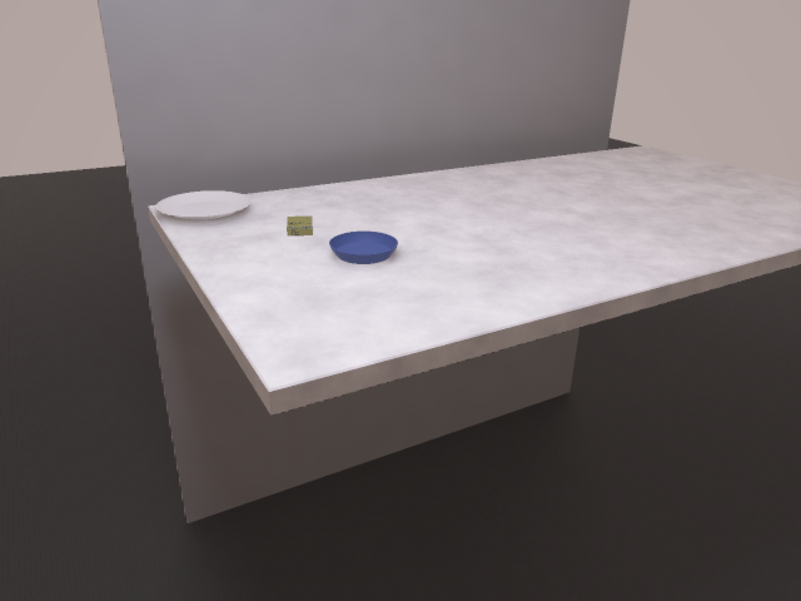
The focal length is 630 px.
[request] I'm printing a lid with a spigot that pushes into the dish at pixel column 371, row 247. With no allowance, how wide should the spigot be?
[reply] 0.09 m
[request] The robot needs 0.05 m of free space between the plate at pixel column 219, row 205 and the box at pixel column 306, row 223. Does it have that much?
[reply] yes
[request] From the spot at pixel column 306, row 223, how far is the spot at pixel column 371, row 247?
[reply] 0.13 m
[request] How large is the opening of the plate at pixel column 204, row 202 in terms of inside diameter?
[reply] 0.15 m
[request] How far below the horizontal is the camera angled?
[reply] 25°
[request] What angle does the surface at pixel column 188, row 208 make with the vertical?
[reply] 88°
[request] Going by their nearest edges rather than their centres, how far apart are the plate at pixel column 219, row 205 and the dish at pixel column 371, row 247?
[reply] 0.21 m
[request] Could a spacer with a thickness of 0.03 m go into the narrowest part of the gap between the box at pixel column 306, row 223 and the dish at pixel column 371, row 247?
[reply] yes
